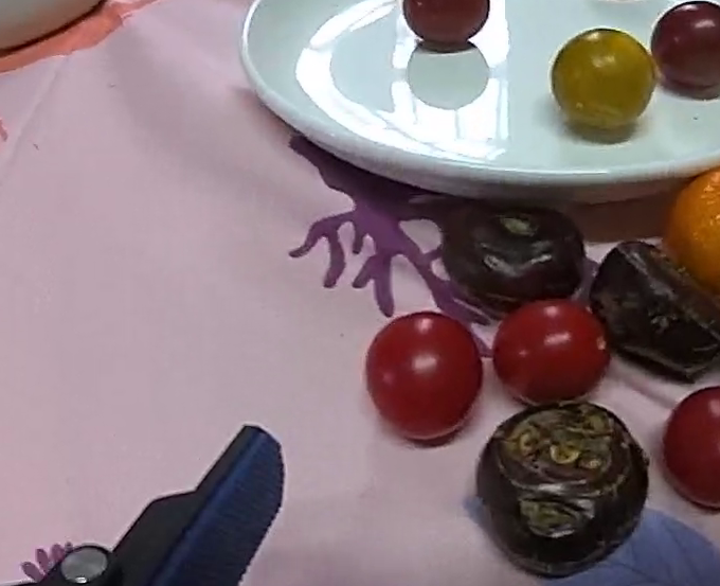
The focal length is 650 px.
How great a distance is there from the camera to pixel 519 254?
17.5 centimetres

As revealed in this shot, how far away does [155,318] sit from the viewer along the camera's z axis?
0.690ft

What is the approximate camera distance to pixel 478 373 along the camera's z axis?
162 mm

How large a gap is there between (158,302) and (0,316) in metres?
0.069

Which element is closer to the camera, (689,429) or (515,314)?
(689,429)

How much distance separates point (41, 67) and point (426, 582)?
34.8 centimetres

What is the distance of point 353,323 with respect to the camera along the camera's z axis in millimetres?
200

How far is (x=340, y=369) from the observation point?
7.47 inches

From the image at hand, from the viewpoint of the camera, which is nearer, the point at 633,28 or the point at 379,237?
the point at 379,237

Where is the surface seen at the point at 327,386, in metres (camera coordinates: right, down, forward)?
(-0.010, 0.027, 0.187)

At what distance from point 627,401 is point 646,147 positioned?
0.351ft

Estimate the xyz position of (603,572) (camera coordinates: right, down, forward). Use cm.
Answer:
(5.5, 6.9, 13.9)

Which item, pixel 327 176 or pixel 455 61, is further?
pixel 455 61

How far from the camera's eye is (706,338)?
0.145 meters

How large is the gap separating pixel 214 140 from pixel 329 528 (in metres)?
0.169

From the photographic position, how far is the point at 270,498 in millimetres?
111

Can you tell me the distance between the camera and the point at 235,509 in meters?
0.099

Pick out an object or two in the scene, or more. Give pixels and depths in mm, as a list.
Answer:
- plate (334,85): 271 mm
